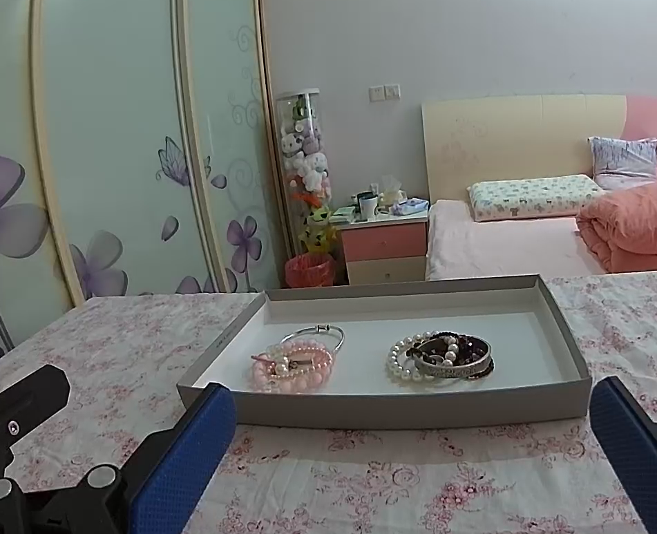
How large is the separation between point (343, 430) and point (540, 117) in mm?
2205

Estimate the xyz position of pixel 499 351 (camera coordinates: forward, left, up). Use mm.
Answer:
(360, -153, -78)

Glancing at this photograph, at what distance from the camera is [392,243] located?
6.956 ft

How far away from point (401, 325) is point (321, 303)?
4.01 inches

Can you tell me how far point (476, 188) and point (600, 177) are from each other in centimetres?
68.1

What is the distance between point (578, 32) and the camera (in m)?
1.80

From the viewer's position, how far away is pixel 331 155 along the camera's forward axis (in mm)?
2418

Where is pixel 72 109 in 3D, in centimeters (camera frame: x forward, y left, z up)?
(105.9, 80.1, 45.5)

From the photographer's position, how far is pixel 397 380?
352mm

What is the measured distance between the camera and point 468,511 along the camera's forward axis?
0.21 metres

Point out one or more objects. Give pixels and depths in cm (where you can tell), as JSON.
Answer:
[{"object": "shallow grey box", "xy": [386, 412], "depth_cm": 28.5}, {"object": "white pearl bracelet", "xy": [401, 365]}, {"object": "thin silver bangle", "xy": [320, 330]}]

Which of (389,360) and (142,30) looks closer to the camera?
(389,360)

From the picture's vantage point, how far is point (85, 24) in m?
1.05

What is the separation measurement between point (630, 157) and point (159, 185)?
7.327 ft

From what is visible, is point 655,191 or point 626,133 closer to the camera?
point 655,191

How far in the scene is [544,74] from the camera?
1949 mm

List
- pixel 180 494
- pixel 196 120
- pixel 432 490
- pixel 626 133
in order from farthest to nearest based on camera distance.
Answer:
pixel 626 133 > pixel 196 120 > pixel 432 490 > pixel 180 494

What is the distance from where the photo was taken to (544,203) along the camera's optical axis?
5.619 ft
